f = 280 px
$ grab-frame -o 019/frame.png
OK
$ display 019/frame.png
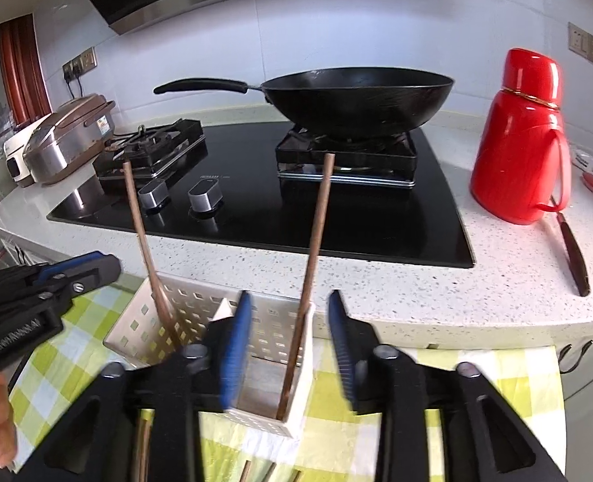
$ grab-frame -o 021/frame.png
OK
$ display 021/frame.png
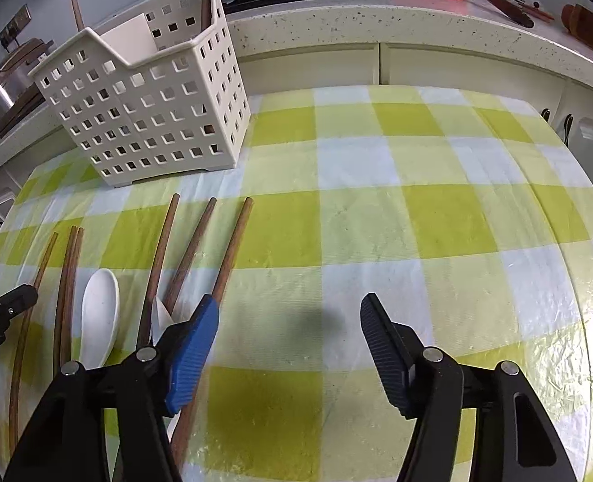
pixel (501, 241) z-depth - 0.143m
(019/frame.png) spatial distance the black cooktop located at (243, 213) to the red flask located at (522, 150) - 0.385m
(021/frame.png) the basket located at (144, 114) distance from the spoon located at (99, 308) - 0.136m
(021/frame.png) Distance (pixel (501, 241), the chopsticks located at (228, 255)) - 0.175m
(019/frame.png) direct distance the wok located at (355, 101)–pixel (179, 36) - 0.692m
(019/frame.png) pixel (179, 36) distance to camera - 0.607m
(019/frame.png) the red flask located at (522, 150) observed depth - 0.252m
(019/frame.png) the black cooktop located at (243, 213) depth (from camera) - 0.366m
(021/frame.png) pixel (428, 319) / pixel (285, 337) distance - 0.074m
